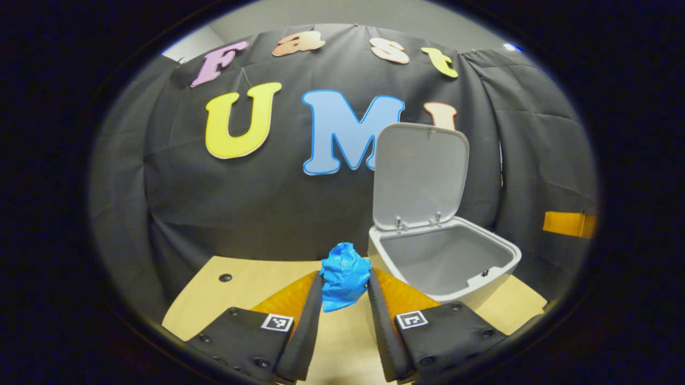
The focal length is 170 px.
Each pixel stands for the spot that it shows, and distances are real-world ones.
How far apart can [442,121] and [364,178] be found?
510 millimetres

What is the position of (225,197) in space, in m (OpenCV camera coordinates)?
(-0.451, 0.004, 0.557)

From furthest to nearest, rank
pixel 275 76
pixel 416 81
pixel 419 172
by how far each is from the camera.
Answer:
pixel 416 81, pixel 275 76, pixel 419 172

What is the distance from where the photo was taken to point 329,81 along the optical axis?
0.55m

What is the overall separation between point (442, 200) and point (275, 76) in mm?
783

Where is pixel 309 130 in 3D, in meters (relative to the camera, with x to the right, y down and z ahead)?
(-0.117, -0.268, 0.568)

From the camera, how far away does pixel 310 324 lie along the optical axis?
0.07m

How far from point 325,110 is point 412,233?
0.54m

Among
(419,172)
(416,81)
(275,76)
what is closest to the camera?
(419,172)

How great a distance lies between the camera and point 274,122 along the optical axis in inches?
21.44

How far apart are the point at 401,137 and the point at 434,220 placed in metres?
0.20

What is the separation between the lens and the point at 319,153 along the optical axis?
0.58 m

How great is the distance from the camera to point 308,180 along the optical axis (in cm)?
59.7

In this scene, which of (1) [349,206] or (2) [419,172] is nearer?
(2) [419,172]

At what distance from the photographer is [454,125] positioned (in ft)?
2.12

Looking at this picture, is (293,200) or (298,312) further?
(293,200)

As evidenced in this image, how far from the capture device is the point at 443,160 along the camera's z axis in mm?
285

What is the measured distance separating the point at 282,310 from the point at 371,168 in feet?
1.97

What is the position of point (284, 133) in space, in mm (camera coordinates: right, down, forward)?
(-206, -258, 557)

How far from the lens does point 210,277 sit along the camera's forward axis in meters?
0.45

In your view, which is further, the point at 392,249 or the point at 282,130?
the point at 282,130

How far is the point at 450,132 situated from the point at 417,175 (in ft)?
0.41

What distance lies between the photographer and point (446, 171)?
291 millimetres
